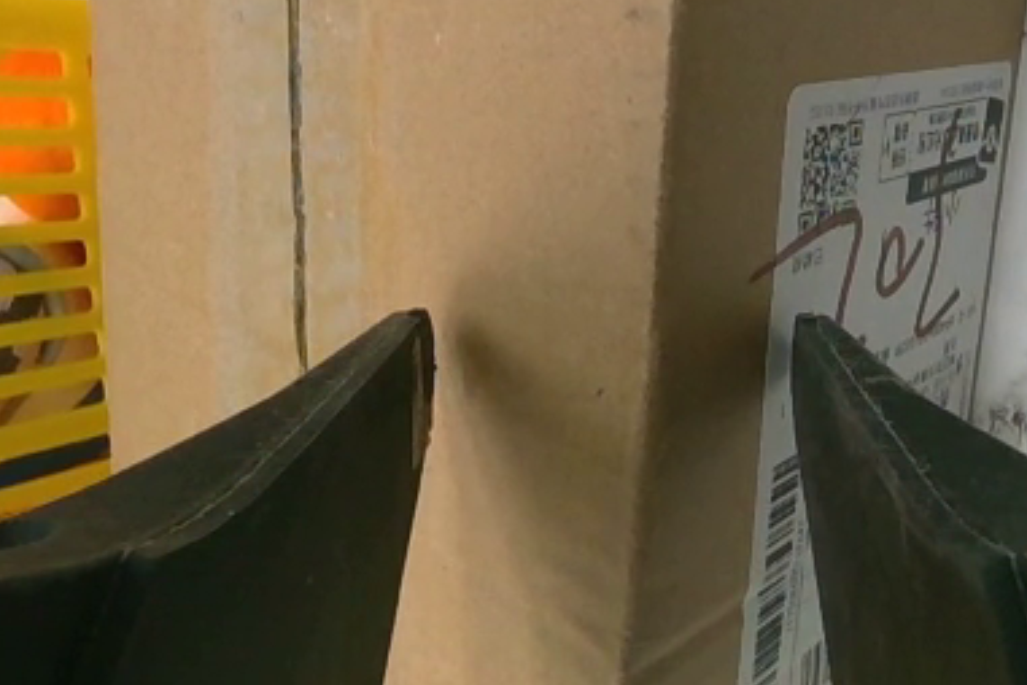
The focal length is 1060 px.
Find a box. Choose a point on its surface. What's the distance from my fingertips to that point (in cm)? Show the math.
Where the fingertips would meet: at (608, 340), depth ~ 14.9 cm
Box: at (588, 33), depth ~ 13.0 cm
Ahead = object depth - fingertip depth = 13.0 - 14.9 = -1.9 cm
Right of the fingertips ~ -0.2 cm
Down from the fingertips ~ -4.0 cm
Total distance = sqrt(ahead**2 + right**2 + down**2) = sqrt((-1.9)**2 + (-0.2)**2 + (-4.0)**2) = 4.4 cm
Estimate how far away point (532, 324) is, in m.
0.14
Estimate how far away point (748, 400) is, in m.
0.15
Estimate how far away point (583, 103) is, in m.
0.13
